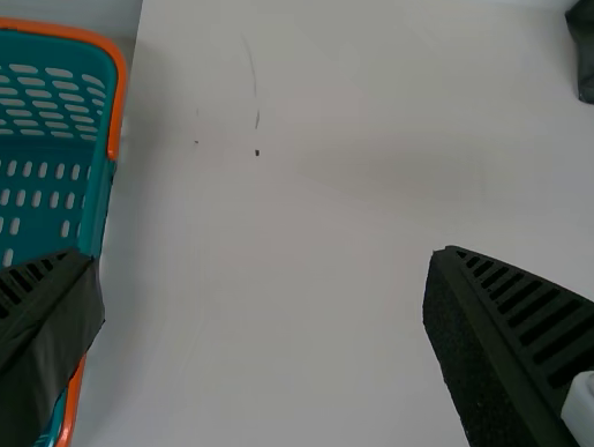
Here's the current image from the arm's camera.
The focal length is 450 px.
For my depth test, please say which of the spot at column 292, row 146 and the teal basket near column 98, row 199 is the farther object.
the spot at column 292, row 146
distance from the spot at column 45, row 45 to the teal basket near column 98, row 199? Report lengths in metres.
0.166m
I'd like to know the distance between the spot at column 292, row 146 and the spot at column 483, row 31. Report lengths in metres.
0.272m
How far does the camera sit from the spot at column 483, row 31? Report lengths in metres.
0.512m
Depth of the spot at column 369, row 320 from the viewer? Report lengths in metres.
0.398m
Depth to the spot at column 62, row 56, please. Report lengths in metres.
0.406m
